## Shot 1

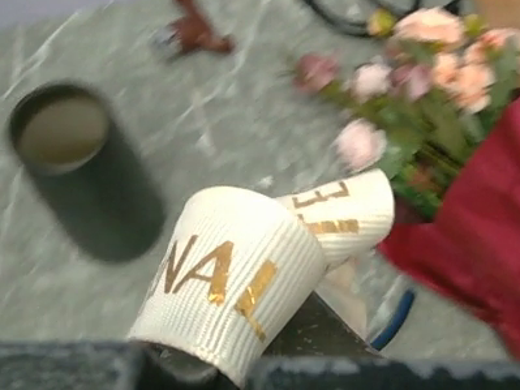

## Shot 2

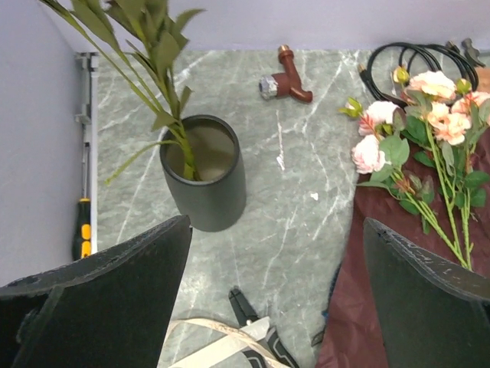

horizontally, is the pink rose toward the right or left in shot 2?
Right
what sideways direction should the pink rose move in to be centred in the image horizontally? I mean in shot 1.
Left
